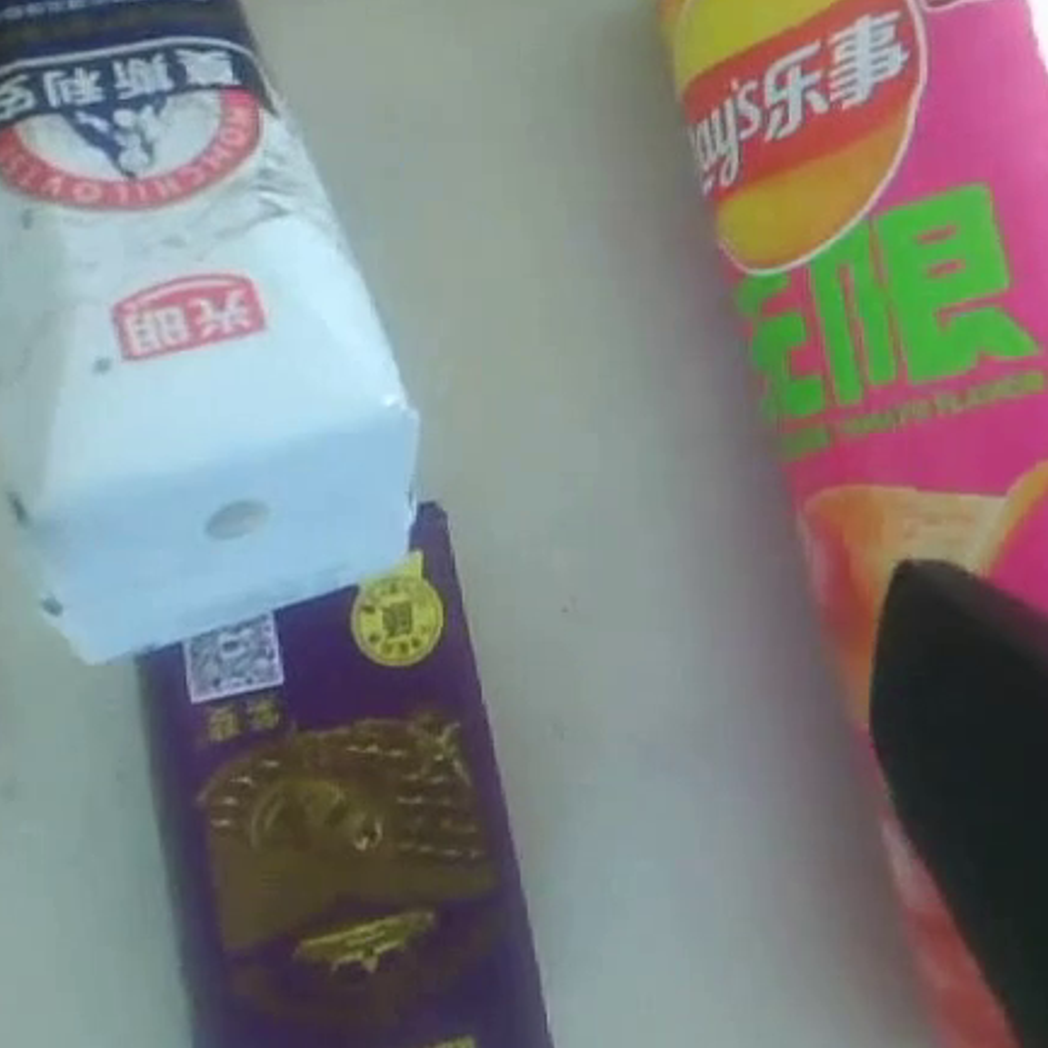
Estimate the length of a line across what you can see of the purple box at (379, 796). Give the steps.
Actual size: about 4.7 cm
Edge pixels: (162, 835), (498, 775)
Size in pixels = sqrt((498 - 162)^2 + (835 - 775)^2) = 341 px
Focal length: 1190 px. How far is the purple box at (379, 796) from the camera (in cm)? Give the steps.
Depth = focal length * actual size / size in pixels = 1190 * 4.7 / 341 = 16.4 cm
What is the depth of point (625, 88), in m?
0.234
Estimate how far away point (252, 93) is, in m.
0.162
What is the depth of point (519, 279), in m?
0.223
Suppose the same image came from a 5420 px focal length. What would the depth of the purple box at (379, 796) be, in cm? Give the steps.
Depth = focal length * actual size / size in pixels = 5420 * 4.7 / 341 = 74.7 cm
